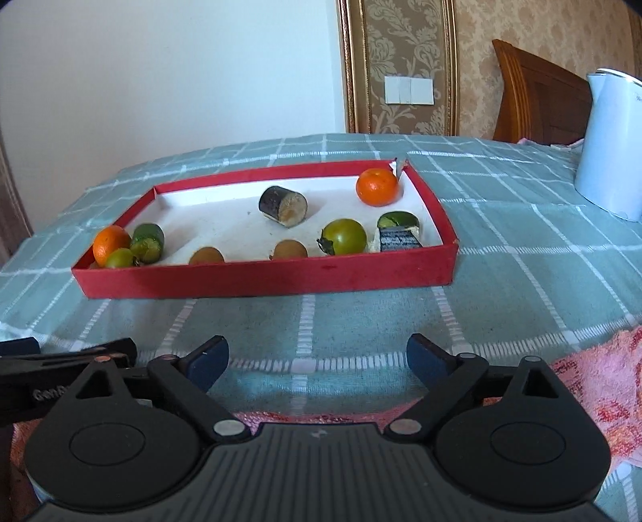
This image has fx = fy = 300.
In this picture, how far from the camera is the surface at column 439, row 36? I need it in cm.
Somewhere near 69.4 cm.
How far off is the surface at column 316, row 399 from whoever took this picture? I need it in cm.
Estimated at 14.2 cm.
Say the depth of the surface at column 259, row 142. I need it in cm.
Maybe 63.0 cm.
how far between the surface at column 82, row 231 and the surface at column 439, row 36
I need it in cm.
Around 107.5 cm, point to point.
